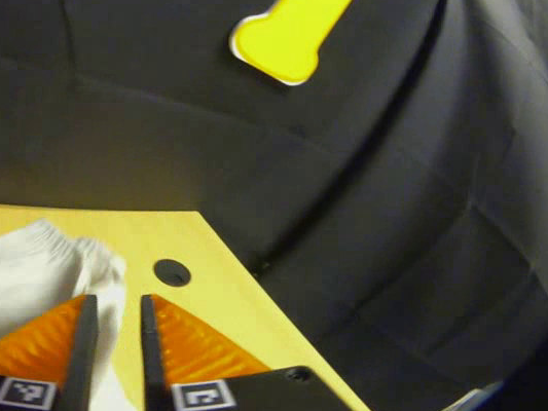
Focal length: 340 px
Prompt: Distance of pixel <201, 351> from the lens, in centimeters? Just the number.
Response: 10.3

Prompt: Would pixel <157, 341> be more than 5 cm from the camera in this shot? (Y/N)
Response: Y

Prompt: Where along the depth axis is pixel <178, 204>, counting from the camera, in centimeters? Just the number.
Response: 49.5

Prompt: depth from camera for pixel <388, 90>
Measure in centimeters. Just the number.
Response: 56.7

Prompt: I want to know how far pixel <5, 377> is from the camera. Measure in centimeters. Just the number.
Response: 5.5

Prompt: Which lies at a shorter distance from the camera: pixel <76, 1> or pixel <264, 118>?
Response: pixel <76, 1>

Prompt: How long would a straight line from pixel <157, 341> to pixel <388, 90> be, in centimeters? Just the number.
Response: 60.0

